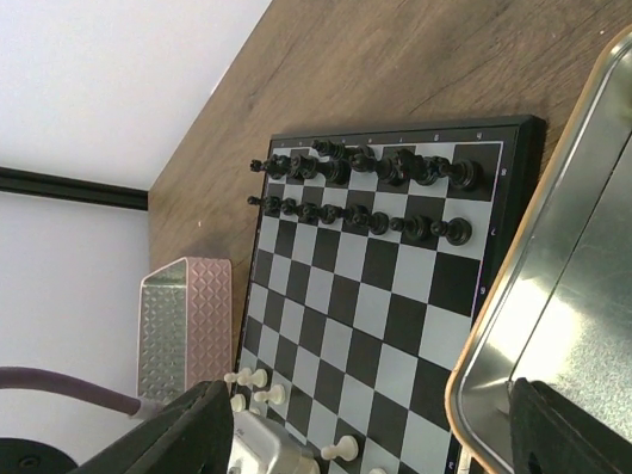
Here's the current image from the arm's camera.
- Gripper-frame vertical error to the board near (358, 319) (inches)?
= 4.5 down
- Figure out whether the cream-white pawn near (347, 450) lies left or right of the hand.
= left
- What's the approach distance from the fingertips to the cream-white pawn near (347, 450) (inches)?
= 5.8
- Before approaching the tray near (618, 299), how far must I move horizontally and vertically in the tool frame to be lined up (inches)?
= 4.4 right, then 1.5 down
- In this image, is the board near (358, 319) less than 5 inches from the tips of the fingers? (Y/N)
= N.
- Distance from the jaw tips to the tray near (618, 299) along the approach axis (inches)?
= 4.2
